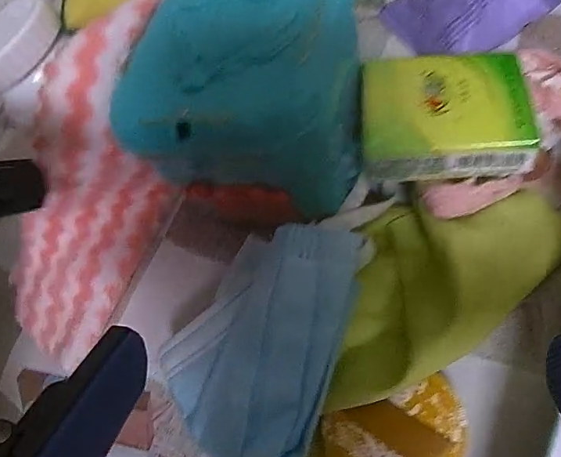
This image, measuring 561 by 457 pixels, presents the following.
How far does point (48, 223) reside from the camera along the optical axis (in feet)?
0.758

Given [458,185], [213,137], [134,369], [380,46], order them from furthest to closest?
[380,46] > [458,185] > [213,137] > [134,369]

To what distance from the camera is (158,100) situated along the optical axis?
149 mm

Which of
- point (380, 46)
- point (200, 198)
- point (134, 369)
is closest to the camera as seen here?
point (134, 369)

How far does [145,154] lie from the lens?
0.154m

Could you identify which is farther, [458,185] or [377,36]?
[377,36]

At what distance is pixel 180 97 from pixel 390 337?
10.9 cm

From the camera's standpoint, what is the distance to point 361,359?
0.166 m

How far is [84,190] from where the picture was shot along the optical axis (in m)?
0.210

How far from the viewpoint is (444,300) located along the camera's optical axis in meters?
0.153

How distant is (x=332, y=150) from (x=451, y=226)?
0.169 ft

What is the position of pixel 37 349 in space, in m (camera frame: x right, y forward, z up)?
(-0.136, 0.237, -0.068)

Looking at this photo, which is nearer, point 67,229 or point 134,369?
point 134,369

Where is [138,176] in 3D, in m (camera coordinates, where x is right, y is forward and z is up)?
(-0.065, 0.211, 0.022)

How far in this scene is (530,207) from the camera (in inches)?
6.74

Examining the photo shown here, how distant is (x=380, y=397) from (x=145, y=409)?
0.112 metres

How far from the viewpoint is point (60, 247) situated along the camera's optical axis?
0.234 meters

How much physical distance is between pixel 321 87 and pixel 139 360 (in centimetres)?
9.0

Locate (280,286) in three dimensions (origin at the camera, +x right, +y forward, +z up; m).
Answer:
(0.000, 0.154, -0.019)

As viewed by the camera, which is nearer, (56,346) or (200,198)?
(200,198)

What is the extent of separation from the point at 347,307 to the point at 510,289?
5.7cm

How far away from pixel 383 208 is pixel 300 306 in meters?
0.058

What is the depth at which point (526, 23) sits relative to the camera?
207 mm
